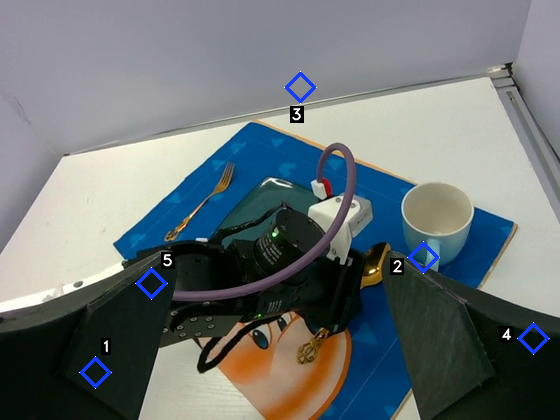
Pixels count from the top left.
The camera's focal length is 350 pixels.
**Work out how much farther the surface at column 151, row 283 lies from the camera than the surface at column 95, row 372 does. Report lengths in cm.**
3.6 cm

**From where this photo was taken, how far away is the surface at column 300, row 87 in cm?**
77.7 cm

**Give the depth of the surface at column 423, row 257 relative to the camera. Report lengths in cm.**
45.2 cm

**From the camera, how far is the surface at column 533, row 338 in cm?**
5.9 cm

